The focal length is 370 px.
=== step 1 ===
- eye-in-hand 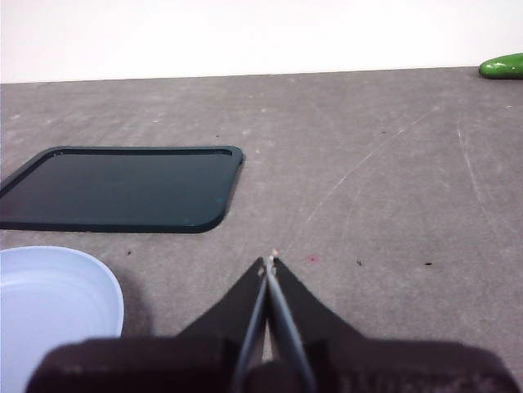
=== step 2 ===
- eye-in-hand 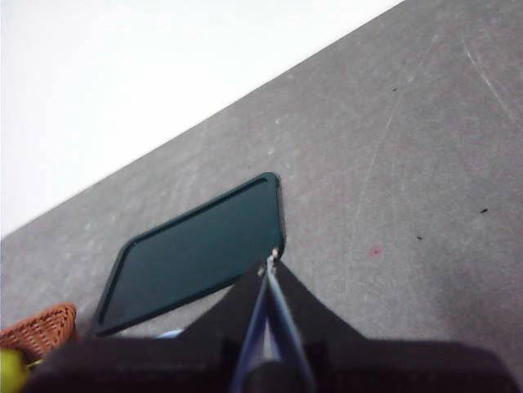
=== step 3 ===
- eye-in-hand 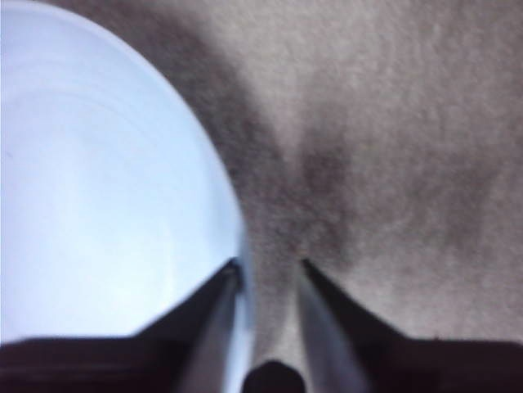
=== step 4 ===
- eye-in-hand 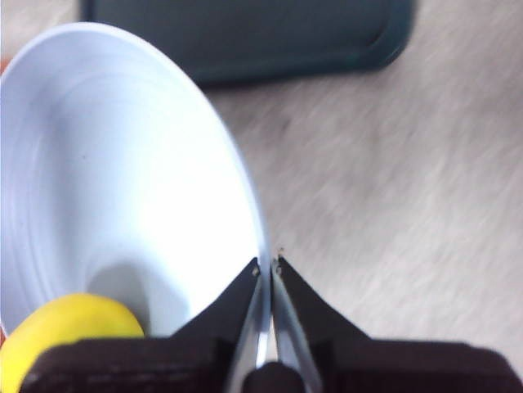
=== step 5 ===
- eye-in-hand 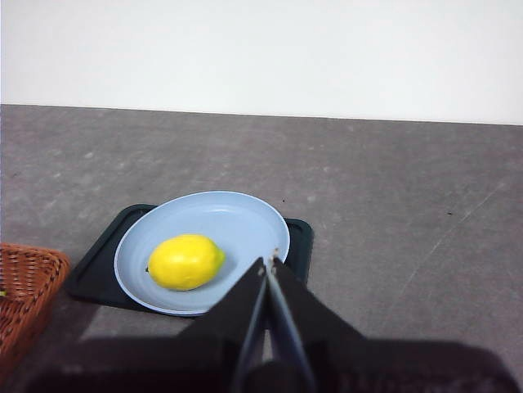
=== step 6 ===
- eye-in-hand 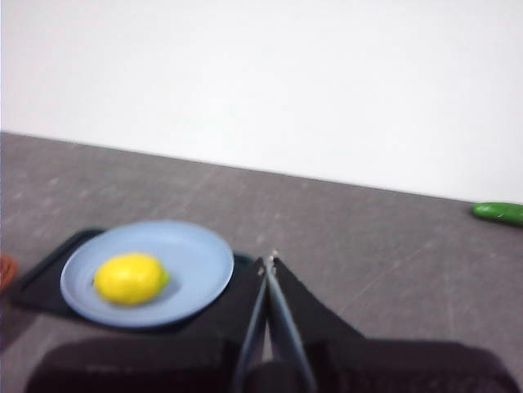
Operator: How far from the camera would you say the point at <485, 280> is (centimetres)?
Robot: 55.2
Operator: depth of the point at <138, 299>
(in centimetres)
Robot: 40.7
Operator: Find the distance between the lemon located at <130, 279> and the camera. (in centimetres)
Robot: 40.3
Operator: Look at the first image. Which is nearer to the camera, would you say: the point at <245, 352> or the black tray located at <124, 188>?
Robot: point at <245, 352>
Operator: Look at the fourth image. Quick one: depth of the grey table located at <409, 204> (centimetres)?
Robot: 21.2
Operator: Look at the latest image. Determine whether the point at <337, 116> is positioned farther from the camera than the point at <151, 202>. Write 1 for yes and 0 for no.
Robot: 1
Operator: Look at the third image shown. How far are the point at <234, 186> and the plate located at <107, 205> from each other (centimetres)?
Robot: 5.6
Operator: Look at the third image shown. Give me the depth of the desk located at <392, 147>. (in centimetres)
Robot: 12.7
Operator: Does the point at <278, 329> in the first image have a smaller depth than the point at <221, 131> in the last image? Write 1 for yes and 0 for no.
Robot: 1
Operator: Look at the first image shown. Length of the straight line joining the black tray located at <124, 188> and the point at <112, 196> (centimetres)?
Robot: 1.5
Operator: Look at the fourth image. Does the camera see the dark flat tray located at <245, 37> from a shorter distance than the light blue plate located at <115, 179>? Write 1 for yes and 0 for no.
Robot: 0
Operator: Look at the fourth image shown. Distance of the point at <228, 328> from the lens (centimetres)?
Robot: 8.4
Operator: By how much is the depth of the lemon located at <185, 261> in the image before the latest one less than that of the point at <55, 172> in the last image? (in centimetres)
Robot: 35.3
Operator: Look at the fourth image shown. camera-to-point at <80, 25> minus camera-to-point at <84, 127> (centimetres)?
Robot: -4.0
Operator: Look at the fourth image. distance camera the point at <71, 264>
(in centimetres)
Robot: 20.9
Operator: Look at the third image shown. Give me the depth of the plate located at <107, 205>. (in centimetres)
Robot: 15.6
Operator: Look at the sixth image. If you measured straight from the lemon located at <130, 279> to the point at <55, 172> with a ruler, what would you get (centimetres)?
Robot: 44.7
